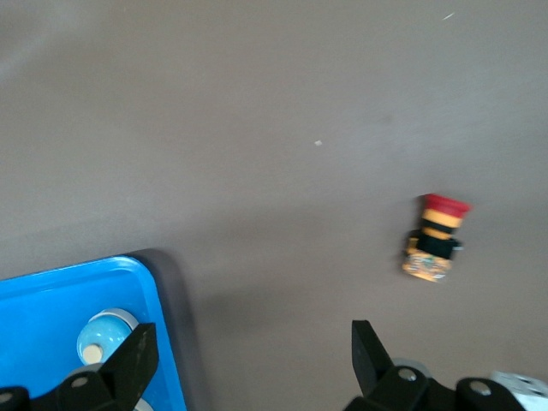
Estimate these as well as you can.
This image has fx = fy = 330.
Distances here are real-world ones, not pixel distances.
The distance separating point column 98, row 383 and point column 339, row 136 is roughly 11.1 in.
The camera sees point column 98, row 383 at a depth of 4.0 in.
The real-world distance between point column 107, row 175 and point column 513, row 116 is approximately 16.2 in.
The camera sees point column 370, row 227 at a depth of 12.9 in.
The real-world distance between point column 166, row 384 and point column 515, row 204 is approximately 15.9 in.
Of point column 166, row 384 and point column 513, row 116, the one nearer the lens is point column 513, row 116.
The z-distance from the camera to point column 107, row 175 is 14.1 in.
